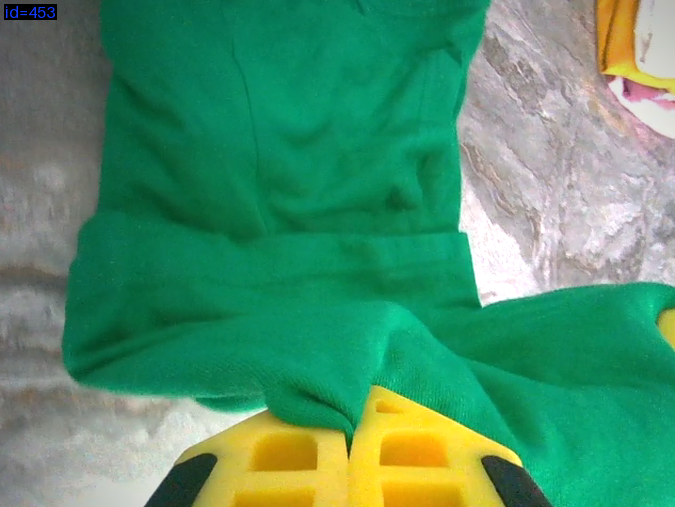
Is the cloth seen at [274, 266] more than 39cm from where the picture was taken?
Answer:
No
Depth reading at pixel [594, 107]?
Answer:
44.0cm
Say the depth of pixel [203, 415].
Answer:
19.7cm
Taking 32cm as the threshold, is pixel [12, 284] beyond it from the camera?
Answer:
No
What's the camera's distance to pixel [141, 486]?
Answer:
18.1cm
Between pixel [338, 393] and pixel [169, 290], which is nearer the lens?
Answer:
Pixel [338, 393]
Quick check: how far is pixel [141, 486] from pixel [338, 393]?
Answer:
15.7cm
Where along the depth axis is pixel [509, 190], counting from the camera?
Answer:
34.5cm
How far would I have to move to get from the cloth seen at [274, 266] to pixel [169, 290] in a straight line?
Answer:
5.1cm
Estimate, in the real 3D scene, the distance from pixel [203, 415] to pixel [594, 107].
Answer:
47.7cm
